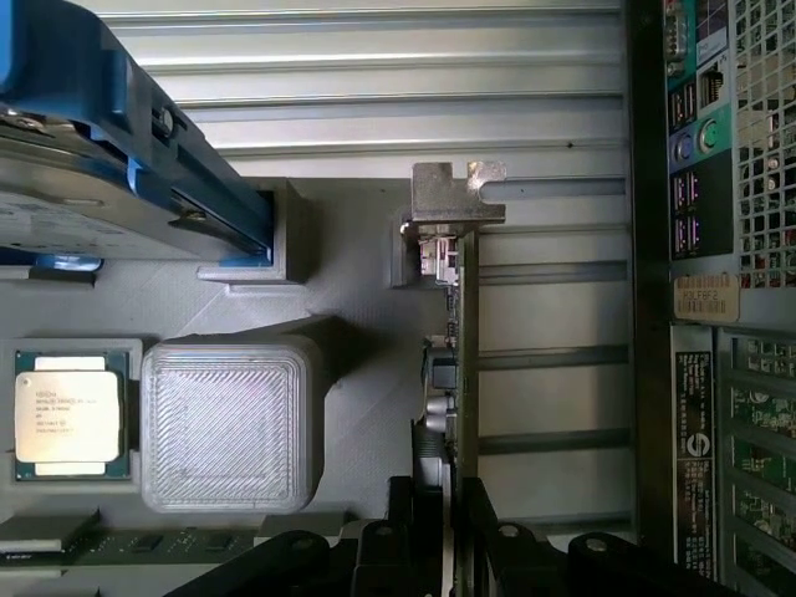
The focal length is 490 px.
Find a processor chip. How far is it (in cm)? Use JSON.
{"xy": [67, 411], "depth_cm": 19.7}
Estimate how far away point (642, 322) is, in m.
0.212
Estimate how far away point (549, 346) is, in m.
0.227
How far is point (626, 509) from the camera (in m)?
0.226
